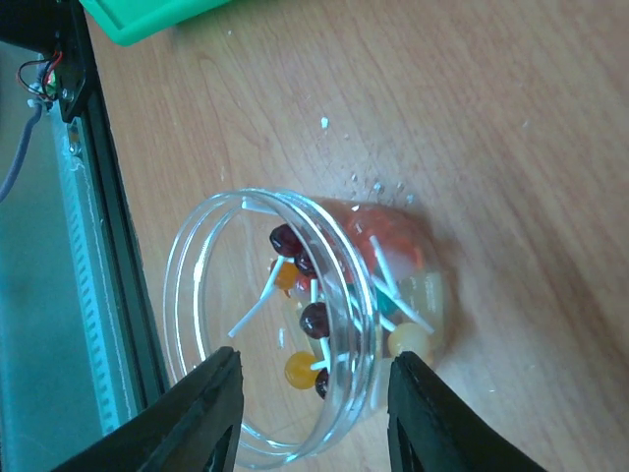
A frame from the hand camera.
Is the point at x=16, y=211 set back farther from the camera than the point at x=411, y=328? (Y/N) Y
which one is more distant the point at x=541, y=205 or the point at x=389, y=30 point at x=389, y=30
Given the point at x=548, y=138 and the point at x=432, y=32, return the one closer to the camera. point at x=548, y=138
The point at x=308, y=70 is how far from the camera? Use centimeters. Leave out the unit. 17.9
I want to know how far the point at x=432, y=32 is from the point at x=548, y=138. Use centimeters. Leave out the unit. 5.8
